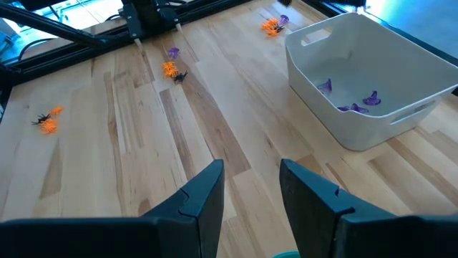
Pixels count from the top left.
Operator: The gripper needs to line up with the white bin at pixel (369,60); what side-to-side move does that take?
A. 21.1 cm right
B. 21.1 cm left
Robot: A
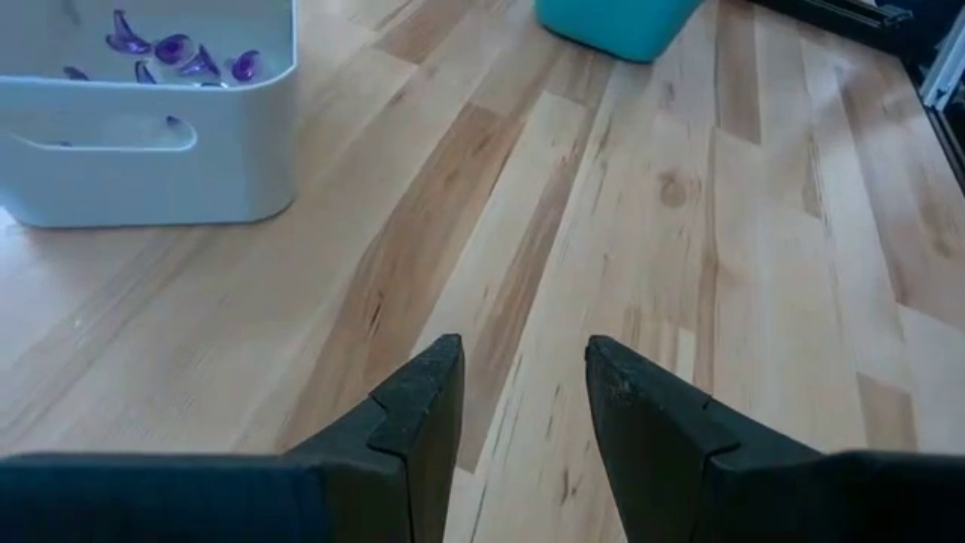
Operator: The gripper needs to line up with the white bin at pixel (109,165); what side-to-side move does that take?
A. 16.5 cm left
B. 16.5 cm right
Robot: A
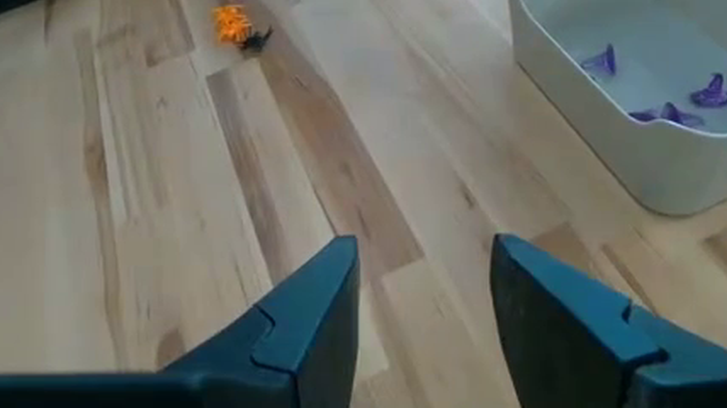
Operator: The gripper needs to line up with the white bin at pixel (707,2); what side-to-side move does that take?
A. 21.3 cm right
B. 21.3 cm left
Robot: A
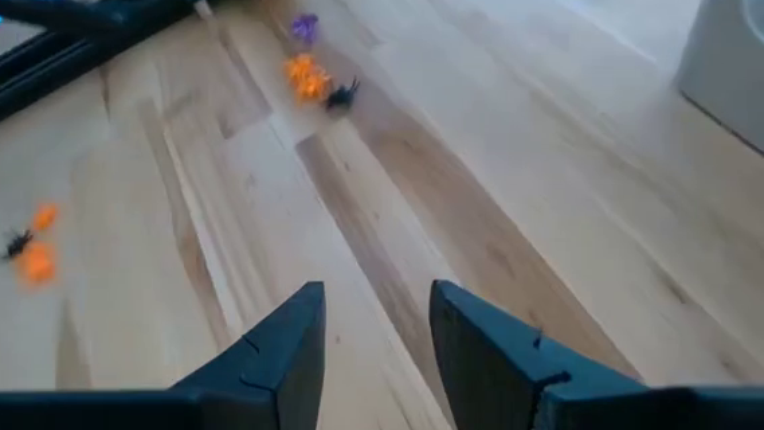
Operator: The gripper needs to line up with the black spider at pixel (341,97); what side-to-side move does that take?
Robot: 1.2 cm left
